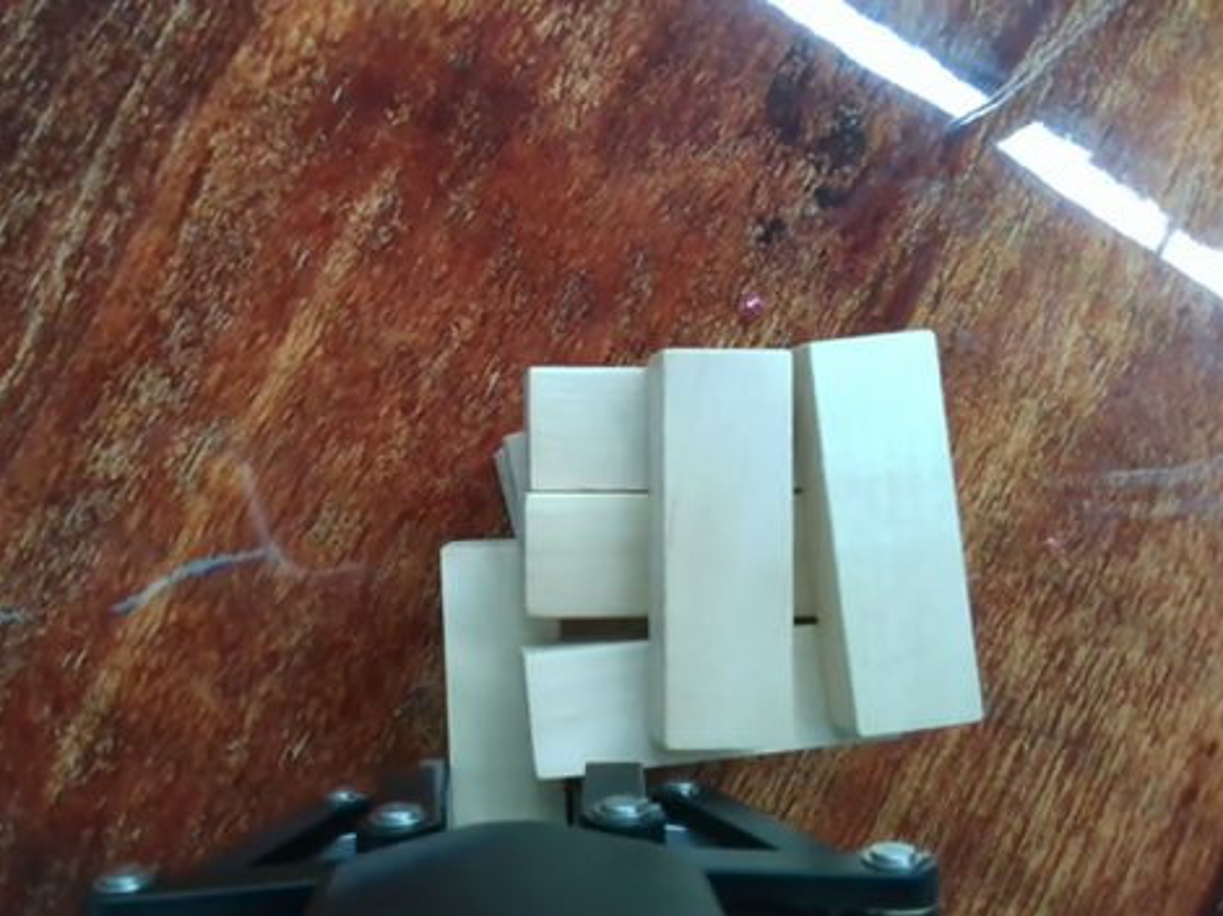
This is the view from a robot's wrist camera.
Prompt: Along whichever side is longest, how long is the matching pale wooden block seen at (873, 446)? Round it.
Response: close to 3 in

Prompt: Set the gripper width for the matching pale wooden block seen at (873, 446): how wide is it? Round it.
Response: Probably around 1 in.

